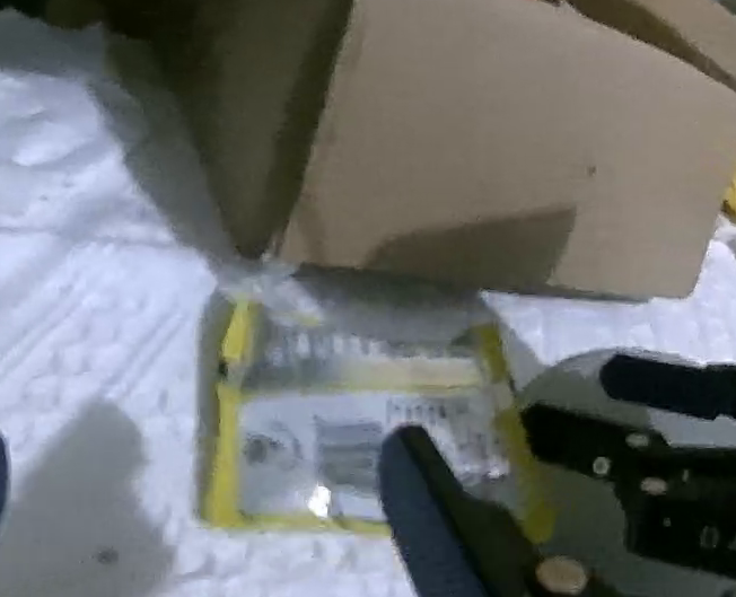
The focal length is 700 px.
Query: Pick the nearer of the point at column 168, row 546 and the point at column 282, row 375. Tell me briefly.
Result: The point at column 168, row 546, I think.
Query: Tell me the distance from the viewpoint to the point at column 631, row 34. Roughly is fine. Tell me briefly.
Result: Looks like 40 centimetres.
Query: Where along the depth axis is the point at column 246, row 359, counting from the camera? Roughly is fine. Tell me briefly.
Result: Approximately 21 centimetres.
